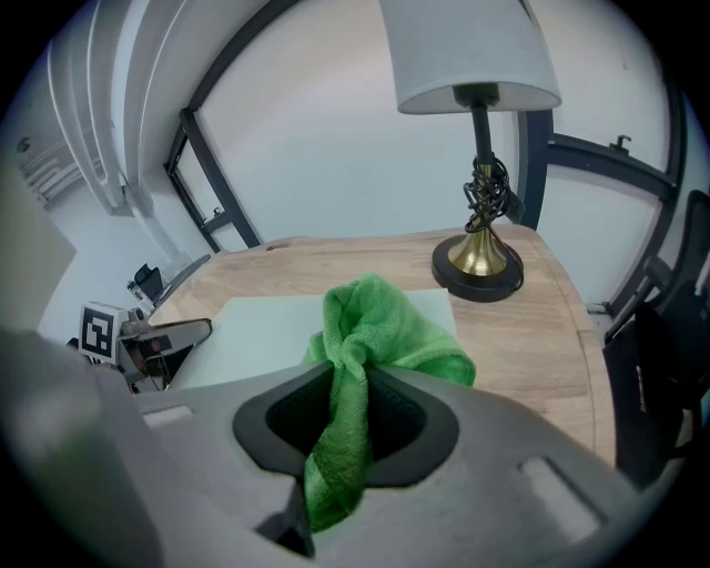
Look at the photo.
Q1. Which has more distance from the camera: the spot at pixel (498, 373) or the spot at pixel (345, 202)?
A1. spot at pixel (345, 202)

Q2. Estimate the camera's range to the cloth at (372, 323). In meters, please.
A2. 0.105

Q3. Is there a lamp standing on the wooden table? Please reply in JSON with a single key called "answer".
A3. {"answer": "yes"}

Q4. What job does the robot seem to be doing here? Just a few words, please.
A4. Handling a cloth at a table

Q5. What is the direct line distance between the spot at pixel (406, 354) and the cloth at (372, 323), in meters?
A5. 0.031

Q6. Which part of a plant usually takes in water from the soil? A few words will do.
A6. The roots

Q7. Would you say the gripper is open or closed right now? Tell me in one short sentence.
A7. The gripper is closed on the green fabric.

